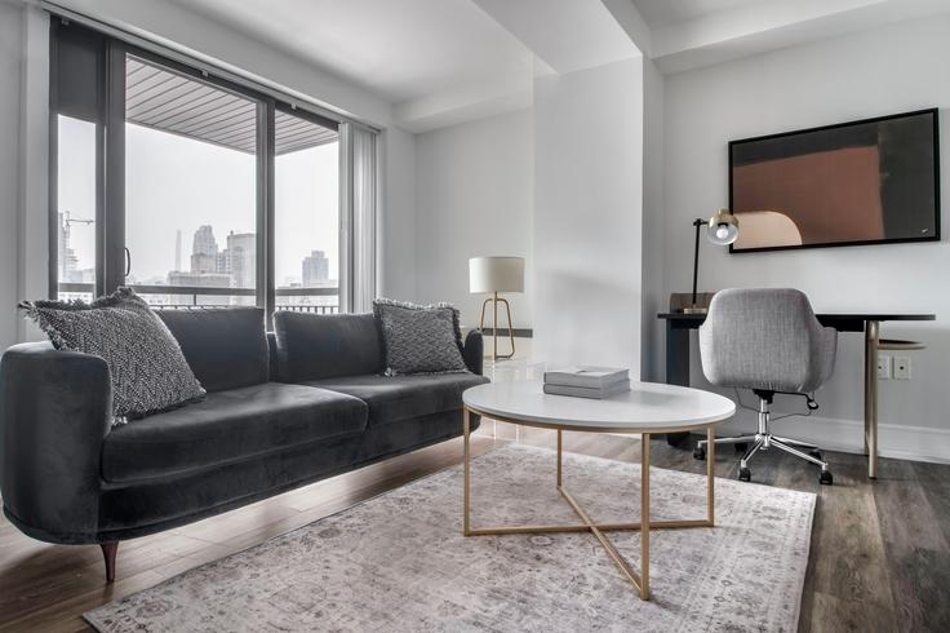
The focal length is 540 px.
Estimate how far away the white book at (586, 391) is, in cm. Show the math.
Edge pixels: (544, 392), (629, 389)
Actual size ≈ 29.2 cm
Apparent size = √((629 - 544)² + (392 - 389)²) = 85 px
Depth = focal length × actual size / apparent size = 540 × 29.2 / 85 = 185.5 cm
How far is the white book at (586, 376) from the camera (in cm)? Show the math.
Edge pixels: (543, 377), (629, 377)
Actual size ≈ 29.7 cm
Apparent size = 629 - 543 = 86 px
Depth = focal length × actual size / apparent size = 540 × 29.7 / 86 = 186.5 cm
